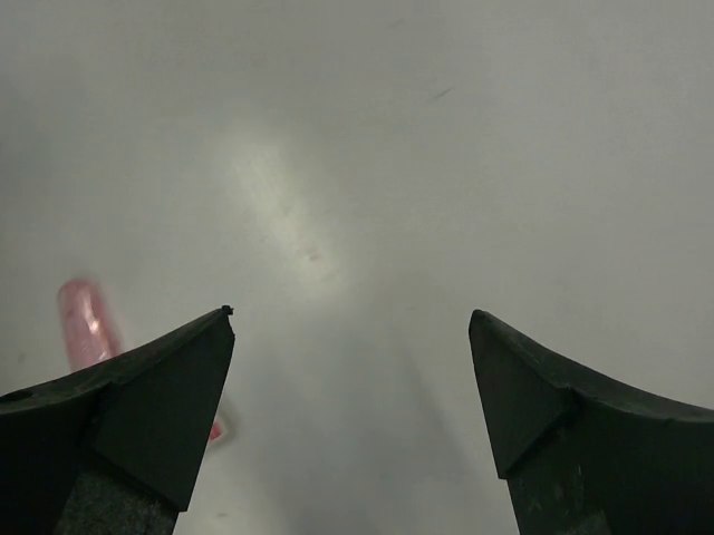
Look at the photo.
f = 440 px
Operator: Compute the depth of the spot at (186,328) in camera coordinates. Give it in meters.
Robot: 0.124 meters.
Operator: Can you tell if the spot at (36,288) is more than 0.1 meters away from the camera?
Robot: Yes.
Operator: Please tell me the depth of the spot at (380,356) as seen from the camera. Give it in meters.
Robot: 0.307 meters.
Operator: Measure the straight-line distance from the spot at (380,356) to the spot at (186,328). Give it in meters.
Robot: 0.198 meters.
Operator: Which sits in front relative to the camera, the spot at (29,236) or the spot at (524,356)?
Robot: The spot at (524,356).
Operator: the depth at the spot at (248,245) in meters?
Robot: 0.308 meters.
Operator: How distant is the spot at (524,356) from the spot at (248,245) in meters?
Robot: 0.243 meters.
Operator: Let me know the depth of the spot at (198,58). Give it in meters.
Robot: 0.325 meters.
